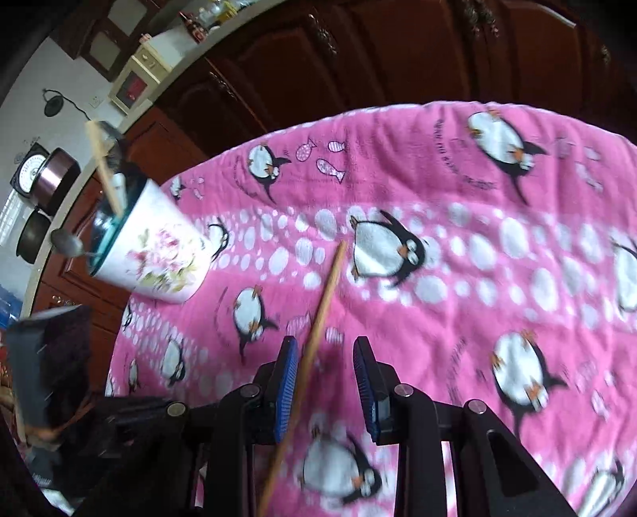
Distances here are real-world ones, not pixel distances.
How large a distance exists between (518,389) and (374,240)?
0.428 feet

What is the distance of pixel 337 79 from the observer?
0.546m

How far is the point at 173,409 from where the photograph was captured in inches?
2.57

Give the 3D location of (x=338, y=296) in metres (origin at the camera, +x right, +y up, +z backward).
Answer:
(0.012, -0.009, -0.163)

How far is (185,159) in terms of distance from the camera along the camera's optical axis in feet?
2.948

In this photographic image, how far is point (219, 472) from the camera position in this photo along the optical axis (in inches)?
1.72

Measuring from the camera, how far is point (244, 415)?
0.222 ft

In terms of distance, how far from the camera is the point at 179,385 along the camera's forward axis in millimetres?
194

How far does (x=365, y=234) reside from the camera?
6.50 inches

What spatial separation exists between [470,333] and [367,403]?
74 millimetres

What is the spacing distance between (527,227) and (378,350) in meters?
0.121

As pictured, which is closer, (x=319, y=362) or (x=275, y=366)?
(x=275, y=366)

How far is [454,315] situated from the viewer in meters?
0.122

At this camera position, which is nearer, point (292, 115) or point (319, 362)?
point (319, 362)

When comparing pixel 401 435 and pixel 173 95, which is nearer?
pixel 401 435

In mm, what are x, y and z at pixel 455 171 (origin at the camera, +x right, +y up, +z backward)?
(83, 69, -125)

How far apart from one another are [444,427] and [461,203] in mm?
125

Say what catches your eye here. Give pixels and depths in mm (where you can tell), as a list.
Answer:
- metal spoon (66, 243)
- long wooden chopstick (315, 338): 155 mm
- pink penguin-print blanket (458, 286): 126 mm
- white floral ceramic holder (159, 255): 194 mm
- pale wooden stick (104, 167)
